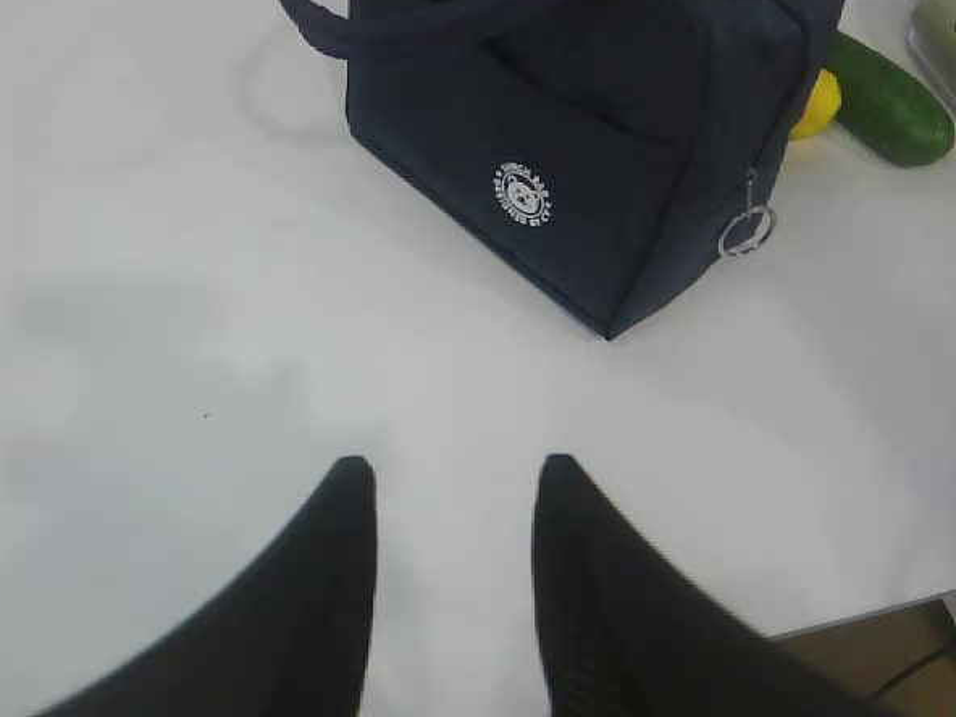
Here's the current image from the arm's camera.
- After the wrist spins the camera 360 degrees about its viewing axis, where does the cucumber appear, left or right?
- Right.
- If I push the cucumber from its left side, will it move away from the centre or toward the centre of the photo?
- Away from the centre.
